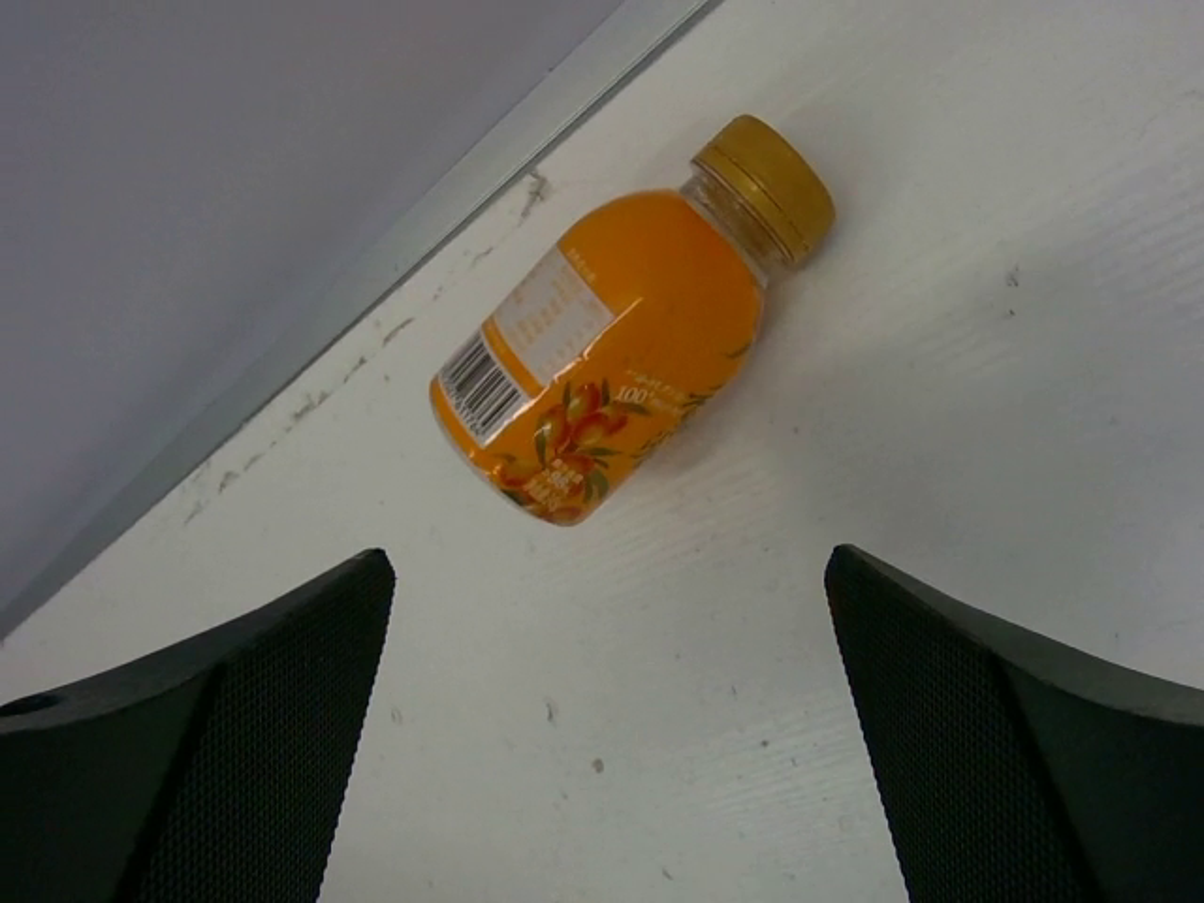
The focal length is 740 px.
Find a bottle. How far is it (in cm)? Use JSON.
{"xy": [633, 320], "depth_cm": 18.6}
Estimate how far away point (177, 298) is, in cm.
29.8
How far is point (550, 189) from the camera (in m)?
0.26
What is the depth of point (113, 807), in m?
0.07
